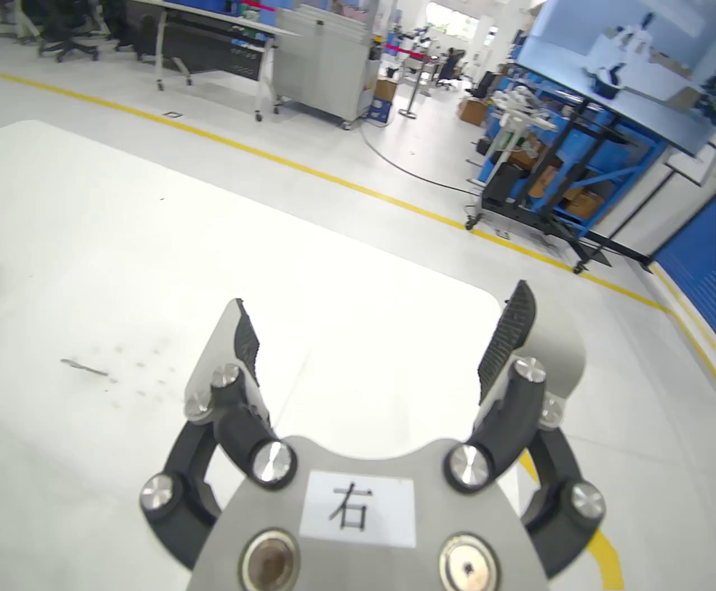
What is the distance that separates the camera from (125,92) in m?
2.115

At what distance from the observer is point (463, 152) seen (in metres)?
3.151

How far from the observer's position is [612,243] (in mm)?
2394

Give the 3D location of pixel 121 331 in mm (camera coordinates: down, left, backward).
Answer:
(52, 255, -259)

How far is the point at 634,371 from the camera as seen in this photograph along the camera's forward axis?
4.592ft

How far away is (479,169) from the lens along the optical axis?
2.937 metres

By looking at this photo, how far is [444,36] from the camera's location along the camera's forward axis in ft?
15.008

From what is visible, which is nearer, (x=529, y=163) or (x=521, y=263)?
(x=521, y=263)

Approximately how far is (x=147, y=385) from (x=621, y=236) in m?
3.386

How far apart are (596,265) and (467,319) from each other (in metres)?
2.414

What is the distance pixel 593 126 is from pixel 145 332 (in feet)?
8.181

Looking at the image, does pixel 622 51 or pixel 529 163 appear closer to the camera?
pixel 622 51

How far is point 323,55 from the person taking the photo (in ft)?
7.256

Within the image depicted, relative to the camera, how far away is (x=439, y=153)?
9.613ft

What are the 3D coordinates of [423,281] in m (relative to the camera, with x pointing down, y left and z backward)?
(0.001, -0.093, -0.434)

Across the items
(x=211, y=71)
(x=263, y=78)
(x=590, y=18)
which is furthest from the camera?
(x=211, y=71)

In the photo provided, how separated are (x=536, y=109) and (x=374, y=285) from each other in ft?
8.398

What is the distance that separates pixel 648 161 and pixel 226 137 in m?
3.196

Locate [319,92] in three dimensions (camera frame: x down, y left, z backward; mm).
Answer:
(-1755, 443, -2435)

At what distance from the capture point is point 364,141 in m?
2.583

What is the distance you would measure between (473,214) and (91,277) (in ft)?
7.528

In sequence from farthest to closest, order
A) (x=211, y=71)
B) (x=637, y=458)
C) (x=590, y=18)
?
(x=211, y=71)
(x=590, y=18)
(x=637, y=458)

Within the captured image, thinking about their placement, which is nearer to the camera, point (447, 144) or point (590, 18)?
point (590, 18)
